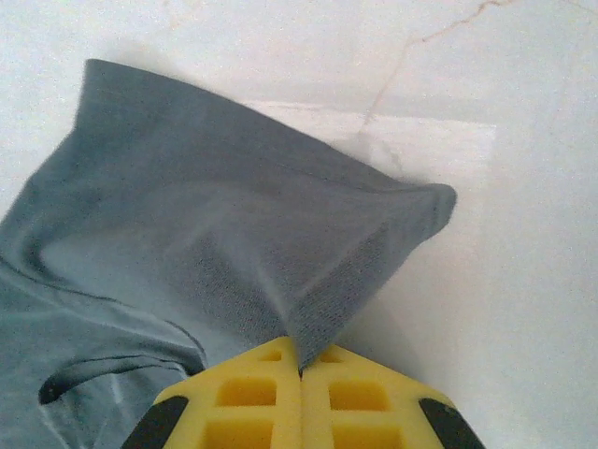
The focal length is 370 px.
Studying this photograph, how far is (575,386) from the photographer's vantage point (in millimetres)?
197

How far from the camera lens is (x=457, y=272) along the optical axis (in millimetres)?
193

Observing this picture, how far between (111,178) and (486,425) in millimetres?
250

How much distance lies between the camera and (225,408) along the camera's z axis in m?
0.063

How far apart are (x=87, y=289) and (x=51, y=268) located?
0.024 meters

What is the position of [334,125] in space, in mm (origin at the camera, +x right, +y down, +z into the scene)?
(19, -50, 187)

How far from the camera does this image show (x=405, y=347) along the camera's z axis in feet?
0.668

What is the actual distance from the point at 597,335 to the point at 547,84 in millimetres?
131

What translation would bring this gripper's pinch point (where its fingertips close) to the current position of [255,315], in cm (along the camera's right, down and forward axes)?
(-2.0, 0.7, 7.0)

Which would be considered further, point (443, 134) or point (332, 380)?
point (443, 134)

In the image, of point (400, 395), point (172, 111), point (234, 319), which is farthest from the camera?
point (172, 111)

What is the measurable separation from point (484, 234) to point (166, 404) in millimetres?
175

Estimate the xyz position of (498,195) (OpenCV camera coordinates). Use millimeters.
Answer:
(101, -14, 184)

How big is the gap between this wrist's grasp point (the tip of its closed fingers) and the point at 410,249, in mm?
106

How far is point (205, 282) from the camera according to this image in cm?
17.6

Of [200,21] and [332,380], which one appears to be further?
[200,21]

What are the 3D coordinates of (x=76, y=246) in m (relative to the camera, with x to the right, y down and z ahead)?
(-0.119, 0.012, 0.196)

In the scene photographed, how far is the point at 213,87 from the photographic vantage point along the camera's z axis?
0.190 metres

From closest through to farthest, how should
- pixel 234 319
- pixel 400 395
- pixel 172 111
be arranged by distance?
pixel 400 395
pixel 234 319
pixel 172 111

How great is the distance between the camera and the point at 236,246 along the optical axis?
0.172 metres

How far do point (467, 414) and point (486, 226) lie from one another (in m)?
0.109

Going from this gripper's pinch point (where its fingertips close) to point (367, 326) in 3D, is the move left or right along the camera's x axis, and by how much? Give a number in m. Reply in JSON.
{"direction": "right", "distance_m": 0.038}

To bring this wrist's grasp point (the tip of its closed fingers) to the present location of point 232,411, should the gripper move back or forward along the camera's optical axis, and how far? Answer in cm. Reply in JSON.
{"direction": "back", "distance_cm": 3.2}

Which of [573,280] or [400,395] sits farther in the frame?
[573,280]

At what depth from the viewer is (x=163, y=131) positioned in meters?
0.193

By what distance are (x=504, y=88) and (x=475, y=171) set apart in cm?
4.1

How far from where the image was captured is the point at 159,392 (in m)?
0.215
